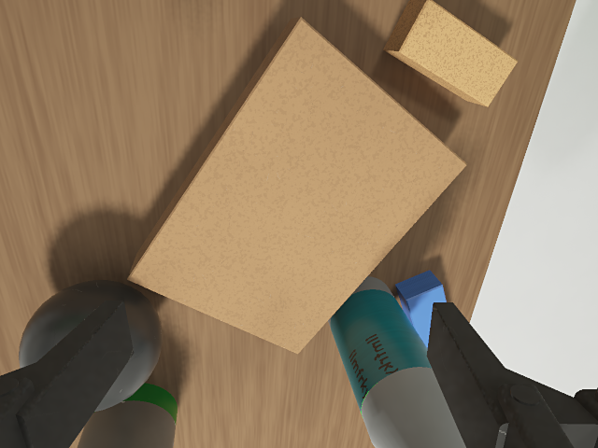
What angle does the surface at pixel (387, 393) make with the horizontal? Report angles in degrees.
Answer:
90°.
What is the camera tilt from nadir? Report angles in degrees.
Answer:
29°.
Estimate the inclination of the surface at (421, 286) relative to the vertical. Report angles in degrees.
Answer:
0°.
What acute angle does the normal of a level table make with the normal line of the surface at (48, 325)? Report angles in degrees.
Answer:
63°.
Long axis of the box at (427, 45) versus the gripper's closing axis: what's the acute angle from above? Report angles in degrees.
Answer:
28°.
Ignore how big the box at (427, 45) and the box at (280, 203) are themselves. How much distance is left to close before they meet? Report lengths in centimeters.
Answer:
1.8 cm.
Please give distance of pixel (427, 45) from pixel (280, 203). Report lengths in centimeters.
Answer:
10.1 cm.
